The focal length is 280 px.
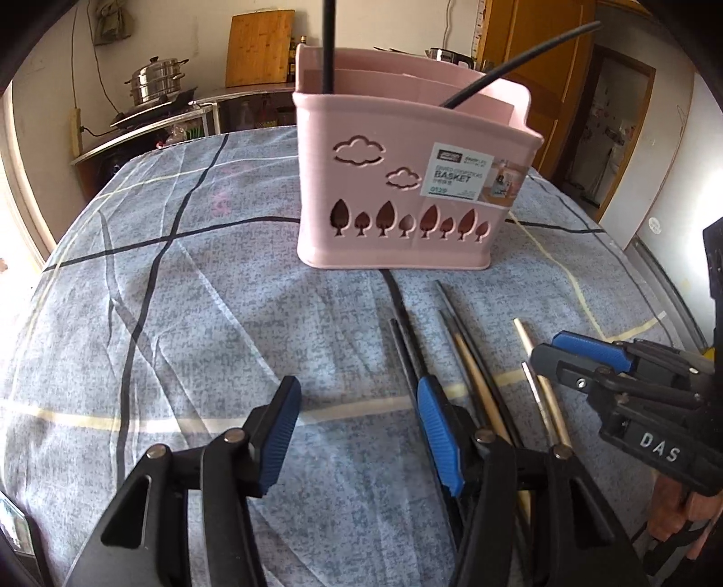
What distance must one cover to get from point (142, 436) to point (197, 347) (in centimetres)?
5.9

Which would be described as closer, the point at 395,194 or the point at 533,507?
the point at 533,507

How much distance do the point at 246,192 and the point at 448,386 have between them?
234 millimetres

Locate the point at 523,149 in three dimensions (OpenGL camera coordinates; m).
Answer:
(0.096, 0.094, -0.120)

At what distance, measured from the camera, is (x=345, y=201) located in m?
0.149

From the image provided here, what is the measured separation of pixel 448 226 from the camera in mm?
172

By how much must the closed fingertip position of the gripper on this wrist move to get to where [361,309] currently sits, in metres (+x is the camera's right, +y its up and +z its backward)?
(0.002, 0.036, -0.029)

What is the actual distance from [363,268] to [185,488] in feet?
0.519

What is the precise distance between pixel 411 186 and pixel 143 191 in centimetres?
32.0

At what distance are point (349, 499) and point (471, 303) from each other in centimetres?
13.5

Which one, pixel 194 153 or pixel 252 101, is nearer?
pixel 194 153

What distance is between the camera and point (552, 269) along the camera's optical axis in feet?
0.666

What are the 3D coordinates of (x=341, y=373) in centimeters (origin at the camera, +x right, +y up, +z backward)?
(-0.8, -3.1, -13.3)

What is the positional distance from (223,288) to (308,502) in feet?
0.427

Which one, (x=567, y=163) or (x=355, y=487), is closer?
(x=355, y=487)

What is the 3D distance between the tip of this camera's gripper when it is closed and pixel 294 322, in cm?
4.7

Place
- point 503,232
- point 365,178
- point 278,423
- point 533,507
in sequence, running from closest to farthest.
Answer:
1. point 533,507
2. point 278,423
3. point 365,178
4. point 503,232

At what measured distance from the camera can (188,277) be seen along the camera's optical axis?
0.162 metres

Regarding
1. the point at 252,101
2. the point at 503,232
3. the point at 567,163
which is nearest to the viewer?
the point at 503,232

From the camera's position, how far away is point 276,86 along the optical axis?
854 millimetres

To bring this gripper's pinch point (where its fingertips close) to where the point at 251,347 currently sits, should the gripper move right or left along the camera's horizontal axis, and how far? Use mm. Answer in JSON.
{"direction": "left", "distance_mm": 55}

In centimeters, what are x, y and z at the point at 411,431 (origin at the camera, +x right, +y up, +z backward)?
(2.5, -5.6, -11.8)

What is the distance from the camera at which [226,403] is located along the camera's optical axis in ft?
0.380

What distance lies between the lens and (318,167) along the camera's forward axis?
0.131m

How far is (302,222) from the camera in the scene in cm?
17.3

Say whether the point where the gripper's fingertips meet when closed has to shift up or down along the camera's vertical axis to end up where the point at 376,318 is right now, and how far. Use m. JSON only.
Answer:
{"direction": "up", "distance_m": 0.030}

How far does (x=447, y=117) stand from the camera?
0.355ft
